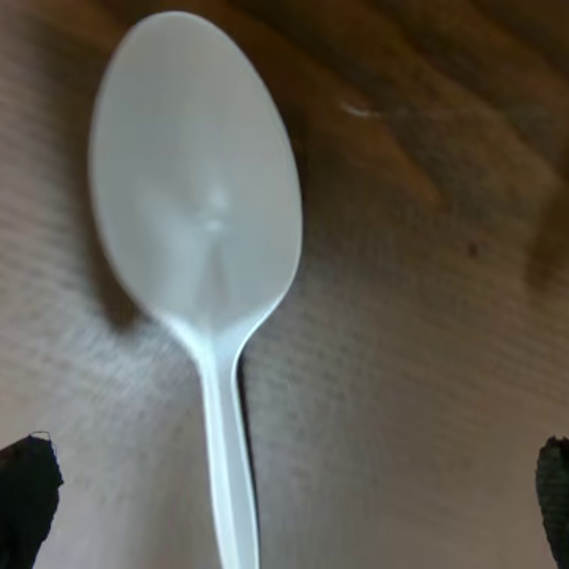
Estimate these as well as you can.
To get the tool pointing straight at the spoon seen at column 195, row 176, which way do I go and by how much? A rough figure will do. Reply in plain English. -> Aiming the tool tip at the spoon seen at column 195, row 176 without moving forward requires 2 centimetres left and 5 centimetres up.
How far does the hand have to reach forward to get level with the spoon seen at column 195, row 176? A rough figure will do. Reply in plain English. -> Moving straight along its axis, the tool tip reaches the level of the spoon seen at column 195, row 176 after 3 centimetres.
